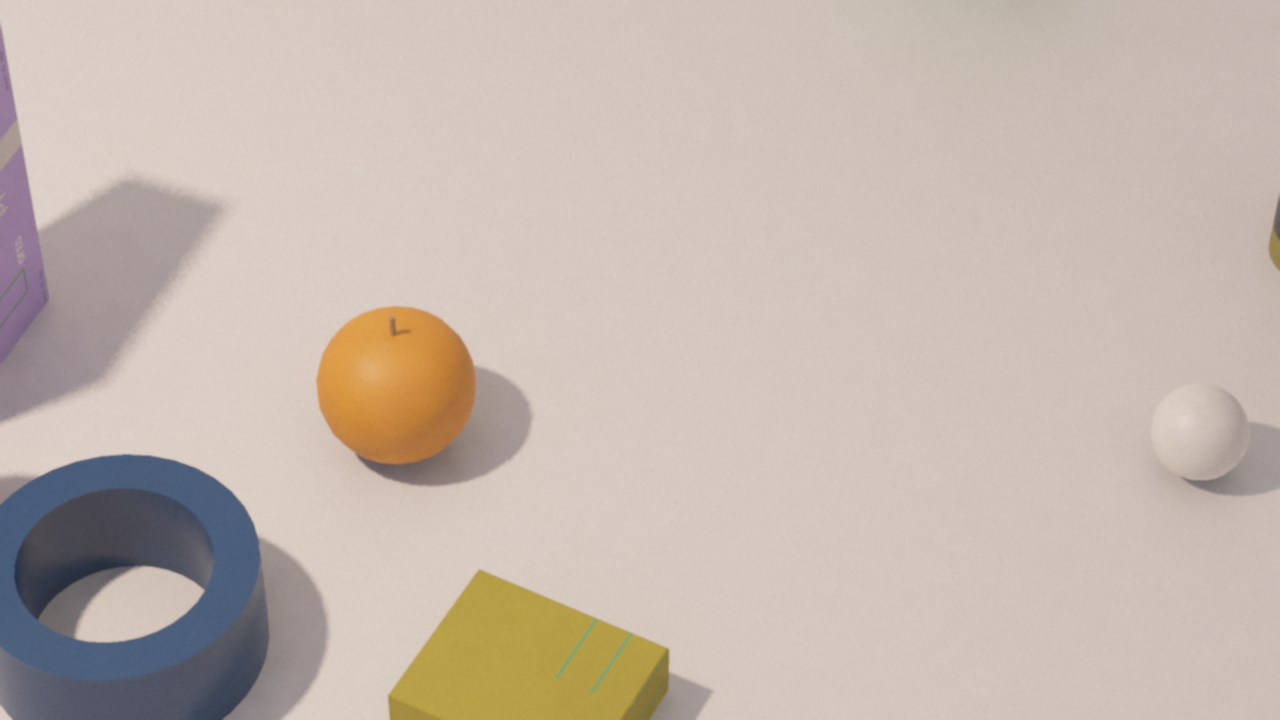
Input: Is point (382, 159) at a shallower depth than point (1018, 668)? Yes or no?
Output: No.
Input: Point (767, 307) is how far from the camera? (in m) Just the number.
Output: 1.41
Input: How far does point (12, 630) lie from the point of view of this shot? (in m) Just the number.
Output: 1.23
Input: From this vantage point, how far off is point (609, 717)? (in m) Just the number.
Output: 1.23
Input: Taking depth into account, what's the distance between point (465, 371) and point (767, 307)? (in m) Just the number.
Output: 0.16
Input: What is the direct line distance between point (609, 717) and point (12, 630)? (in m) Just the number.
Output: 0.23
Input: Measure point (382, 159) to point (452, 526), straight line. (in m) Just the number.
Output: 0.22
